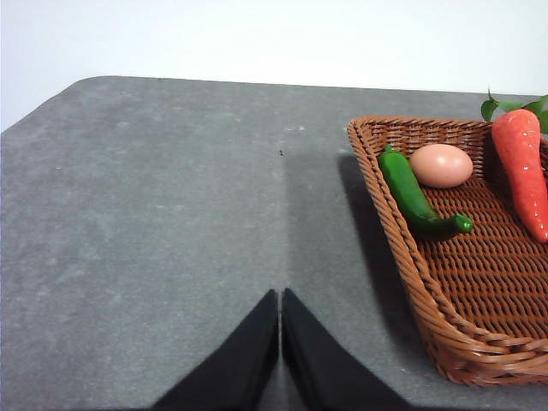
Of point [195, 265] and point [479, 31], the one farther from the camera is point [479, 31].
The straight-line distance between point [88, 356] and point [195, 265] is 94 millimetres.
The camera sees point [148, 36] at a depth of 657 millimetres.
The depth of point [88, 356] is 231 millimetres.
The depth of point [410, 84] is 715 millimetres.
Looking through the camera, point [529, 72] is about 708 millimetres away.
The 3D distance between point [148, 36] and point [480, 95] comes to 591 millimetres.
